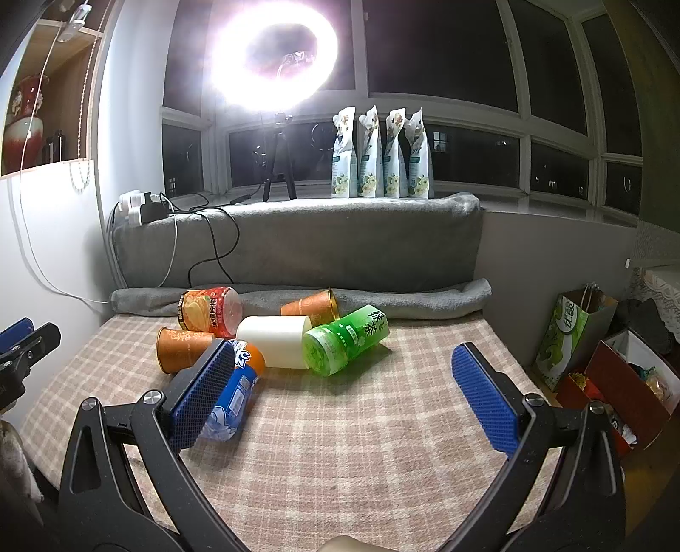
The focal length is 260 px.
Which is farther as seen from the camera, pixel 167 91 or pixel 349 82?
pixel 349 82

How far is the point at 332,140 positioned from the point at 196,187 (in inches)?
26.84

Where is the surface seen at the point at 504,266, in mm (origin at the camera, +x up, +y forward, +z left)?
(4, 472, -340)

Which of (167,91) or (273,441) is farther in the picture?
(167,91)

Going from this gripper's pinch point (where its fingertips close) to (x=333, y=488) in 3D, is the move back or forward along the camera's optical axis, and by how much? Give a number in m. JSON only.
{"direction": "forward", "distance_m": 0.048}

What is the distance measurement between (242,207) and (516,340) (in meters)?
0.712

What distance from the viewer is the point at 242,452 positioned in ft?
0.693

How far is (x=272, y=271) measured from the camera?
19.05 inches

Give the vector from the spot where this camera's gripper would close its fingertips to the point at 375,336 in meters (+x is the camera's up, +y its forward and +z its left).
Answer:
(-0.058, 0.228, -0.047)

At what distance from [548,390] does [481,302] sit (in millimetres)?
406

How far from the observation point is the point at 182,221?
45.5 centimetres

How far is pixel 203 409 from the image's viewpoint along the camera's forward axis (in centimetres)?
7.6

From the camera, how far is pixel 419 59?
3.060 feet

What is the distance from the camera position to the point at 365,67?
0.947 metres

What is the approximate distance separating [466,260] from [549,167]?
49.88 inches

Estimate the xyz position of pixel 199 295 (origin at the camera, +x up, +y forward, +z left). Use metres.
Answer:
(-0.045, 0.390, 0.236)

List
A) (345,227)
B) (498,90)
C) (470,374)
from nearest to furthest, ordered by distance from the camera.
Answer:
1. (470,374)
2. (345,227)
3. (498,90)

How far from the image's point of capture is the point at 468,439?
210mm

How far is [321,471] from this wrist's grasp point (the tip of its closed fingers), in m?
0.174

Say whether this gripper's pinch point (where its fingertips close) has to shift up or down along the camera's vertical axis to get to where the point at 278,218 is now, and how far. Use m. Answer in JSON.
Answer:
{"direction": "up", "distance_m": 0.126}

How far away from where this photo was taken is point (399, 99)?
39.60 inches

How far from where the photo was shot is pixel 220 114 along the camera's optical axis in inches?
39.76

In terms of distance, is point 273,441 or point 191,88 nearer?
point 273,441

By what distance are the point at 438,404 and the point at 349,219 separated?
12.66 inches

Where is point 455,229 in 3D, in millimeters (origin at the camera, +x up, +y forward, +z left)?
(71, 446, -209)

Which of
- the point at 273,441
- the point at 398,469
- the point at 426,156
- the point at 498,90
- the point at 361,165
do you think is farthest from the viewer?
the point at 498,90

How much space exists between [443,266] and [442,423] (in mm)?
305
